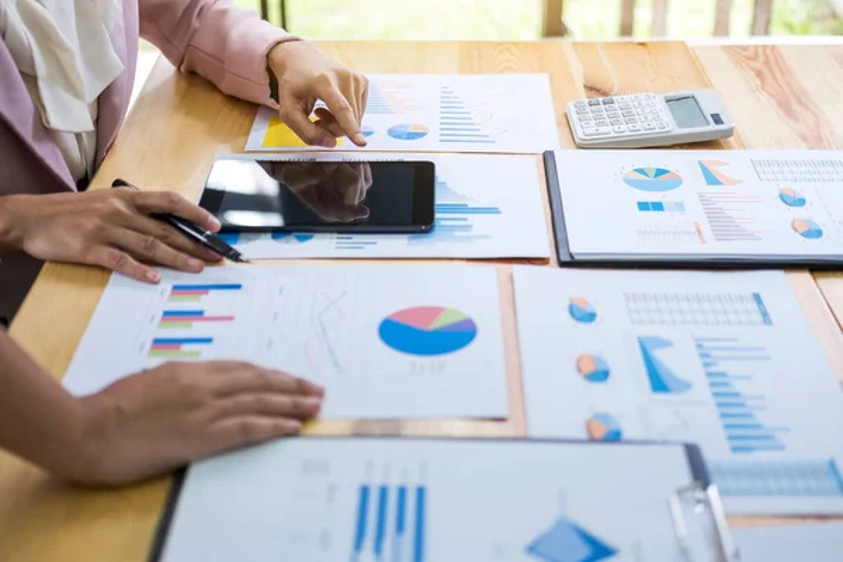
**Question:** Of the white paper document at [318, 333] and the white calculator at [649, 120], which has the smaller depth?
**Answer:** white paper document

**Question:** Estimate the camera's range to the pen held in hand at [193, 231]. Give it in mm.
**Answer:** 1054

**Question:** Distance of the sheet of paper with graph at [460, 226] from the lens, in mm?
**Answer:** 1090

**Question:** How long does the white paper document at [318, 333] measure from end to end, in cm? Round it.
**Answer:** 29

